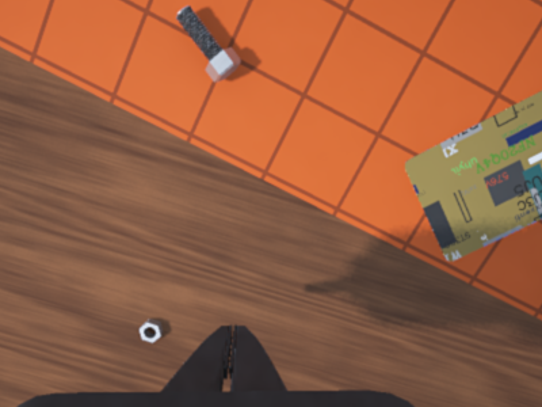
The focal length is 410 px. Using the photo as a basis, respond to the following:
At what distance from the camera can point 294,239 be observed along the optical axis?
195mm

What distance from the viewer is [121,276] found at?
0.20 metres

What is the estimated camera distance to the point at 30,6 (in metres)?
0.18

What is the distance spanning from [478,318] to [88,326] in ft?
0.65

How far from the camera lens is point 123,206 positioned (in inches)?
7.57

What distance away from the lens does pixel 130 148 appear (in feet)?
0.62

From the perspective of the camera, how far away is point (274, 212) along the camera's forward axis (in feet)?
0.63

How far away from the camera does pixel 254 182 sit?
7.52 inches

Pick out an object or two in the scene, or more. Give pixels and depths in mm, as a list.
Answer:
- nut (149,335): 200 mm
- bolt (209,46): 173 mm
- card (516,166): 189 mm

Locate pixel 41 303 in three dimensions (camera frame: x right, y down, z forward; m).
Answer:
(-0.117, 0.051, 0.199)

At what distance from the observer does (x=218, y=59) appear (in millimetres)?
170

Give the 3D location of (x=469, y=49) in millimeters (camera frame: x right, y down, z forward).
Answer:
(84, -65, 182)

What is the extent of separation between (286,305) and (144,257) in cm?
7.4
